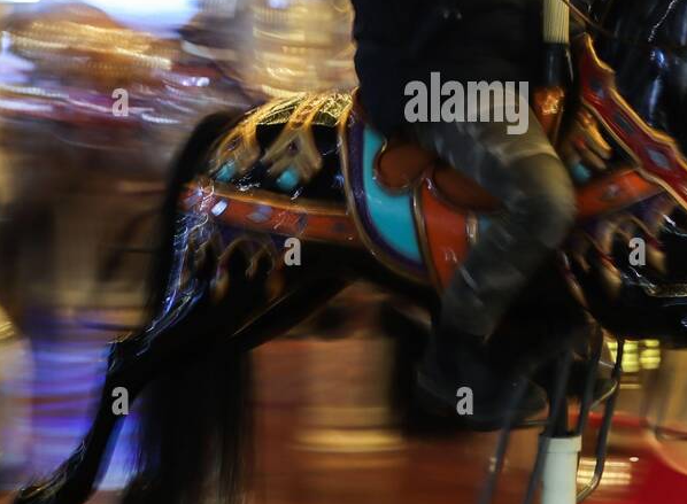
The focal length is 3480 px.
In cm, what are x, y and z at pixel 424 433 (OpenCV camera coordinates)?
(31, 69, 1322)

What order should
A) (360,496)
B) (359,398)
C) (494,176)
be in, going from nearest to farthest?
(494,176) → (360,496) → (359,398)

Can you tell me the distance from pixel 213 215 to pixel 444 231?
942 millimetres

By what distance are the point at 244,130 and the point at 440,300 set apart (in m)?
0.98

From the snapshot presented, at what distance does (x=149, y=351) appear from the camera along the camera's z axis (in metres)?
9.44

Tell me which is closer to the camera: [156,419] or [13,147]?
[156,419]

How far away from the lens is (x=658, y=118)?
8.69 m

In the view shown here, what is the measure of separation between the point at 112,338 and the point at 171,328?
548cm

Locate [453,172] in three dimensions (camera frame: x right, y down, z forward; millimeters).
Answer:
(276, -200, 8751)

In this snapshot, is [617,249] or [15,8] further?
[15,8]

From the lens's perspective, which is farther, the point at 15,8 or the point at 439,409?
the point at 15,8

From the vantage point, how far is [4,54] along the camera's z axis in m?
14.1

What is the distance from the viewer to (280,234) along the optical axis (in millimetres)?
9170

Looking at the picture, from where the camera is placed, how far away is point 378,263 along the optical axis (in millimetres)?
9085

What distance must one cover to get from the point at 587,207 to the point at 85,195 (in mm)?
5851

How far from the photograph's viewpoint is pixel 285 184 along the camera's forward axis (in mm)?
9166

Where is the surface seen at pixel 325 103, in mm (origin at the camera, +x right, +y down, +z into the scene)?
(-48, -398, 9336)

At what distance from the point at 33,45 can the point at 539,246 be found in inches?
249

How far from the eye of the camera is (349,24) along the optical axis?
577 inches

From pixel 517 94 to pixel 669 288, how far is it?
0.62 m

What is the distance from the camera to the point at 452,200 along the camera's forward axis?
8699 mm

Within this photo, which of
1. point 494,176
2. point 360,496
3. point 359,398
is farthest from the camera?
point 359,398

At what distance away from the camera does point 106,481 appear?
12903 mm
